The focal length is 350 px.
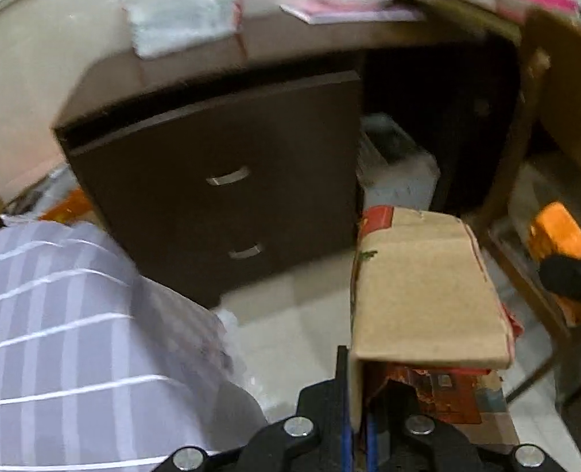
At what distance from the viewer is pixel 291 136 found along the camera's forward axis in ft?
2.180

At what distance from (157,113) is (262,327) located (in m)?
0.597

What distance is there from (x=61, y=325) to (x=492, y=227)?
2.413 ft

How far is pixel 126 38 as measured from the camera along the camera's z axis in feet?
2.488

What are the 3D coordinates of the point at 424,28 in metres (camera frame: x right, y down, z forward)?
(0.281, -0.485, 0.668)

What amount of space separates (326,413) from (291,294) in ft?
2.966

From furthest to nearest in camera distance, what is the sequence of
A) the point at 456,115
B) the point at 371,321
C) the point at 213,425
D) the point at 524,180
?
the point at 456,115, the point at 524,180, the point at 213,425, the point at 371,321

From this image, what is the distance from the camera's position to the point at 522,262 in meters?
0.609

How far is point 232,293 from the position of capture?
991 mm

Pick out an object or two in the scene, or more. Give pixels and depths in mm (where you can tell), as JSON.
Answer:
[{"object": "purple checked cloth", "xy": [35, 372]}, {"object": "orange bag", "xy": [560, 234], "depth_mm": 124}]

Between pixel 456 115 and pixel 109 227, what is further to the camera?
pixel 456 115

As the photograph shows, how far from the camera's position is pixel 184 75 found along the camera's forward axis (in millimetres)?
538

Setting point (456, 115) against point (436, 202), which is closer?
point (456, 115)

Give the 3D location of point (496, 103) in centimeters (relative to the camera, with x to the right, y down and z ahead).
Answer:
(53.5, -37.3, 78.5)

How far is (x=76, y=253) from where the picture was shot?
201mm

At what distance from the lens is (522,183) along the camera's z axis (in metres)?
0.609

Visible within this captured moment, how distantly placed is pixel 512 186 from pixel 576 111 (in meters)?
0.246

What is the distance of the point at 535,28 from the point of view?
0.349 m
